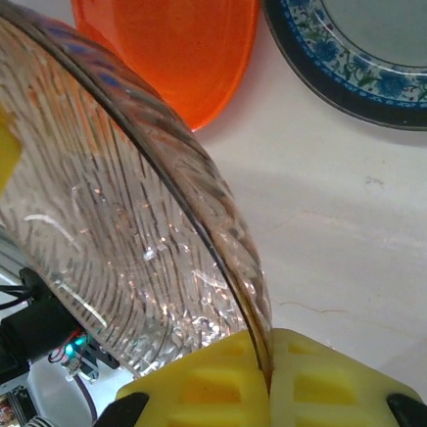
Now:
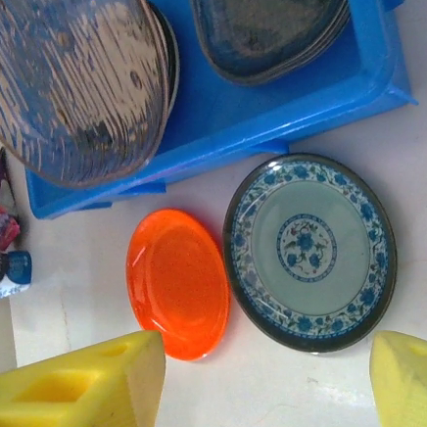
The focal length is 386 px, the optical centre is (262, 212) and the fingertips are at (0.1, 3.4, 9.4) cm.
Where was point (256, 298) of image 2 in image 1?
[305, 29]
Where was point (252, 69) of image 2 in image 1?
out of view
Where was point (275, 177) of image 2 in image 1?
out of view
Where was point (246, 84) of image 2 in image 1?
out of view
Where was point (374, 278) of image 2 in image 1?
out of view
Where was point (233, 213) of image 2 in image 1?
out of view
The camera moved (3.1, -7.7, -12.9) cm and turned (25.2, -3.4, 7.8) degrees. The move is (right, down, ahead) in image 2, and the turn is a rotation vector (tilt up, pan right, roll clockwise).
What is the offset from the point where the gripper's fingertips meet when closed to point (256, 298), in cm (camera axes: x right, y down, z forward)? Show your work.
In image 1: (305, 29)
Lens distortion: small
Corrected for the turn = (305, 29) rotated by (-25.2, 3.4, -7.8) degrees = (311, 205)
Parallax in y = 205 - 298 = -93 px
Pixels from centre = 205 - 212 = -7 px
Depth = (focal length · move down - pixels from centre · move ahead) / parallax = (386 · (-7.7) - (-7) · (-12.9)) / (-93) = (-2972.2 - 90.3) / (-93) = -3062.5 / (-93) = 32.9 cm
Right of the camera = (x - centre x) · depth / focal length = (256 - 262) · 32.9 / 386 = -0.5 cm
Down from the camera = (y - centre y) · depth / focal length = (298 - 212) · 32.9 / 386 = 7.3 cm
Offset = (right, down, depth) - fingertips = (-0.5, 7.3, 32.9) - (0.1, 3.4, 9.4) = (-0.6, 3.9, 23.5) cm
Between the fingers? no
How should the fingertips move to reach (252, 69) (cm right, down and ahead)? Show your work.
In image 1: out of view, so can't triangulate
Depth by eye ≈ 29.0 cm
Right of the camera = (x - centre x) · depth / focal length = (252 - 262) · 29.0 / 386 = -0.8 cm
Down from the camera = (y - centre y) · depth / focal length = (69 - 212) · 29.0 / 386 = -10.7 cm
Offset = (right, down, depth) - fingertips = (-0.8, -10.7, 29.0) - (0.1, 3.4, 9.4) = (-0.9, -14.1, 19.6) cm
Between the fingers? no
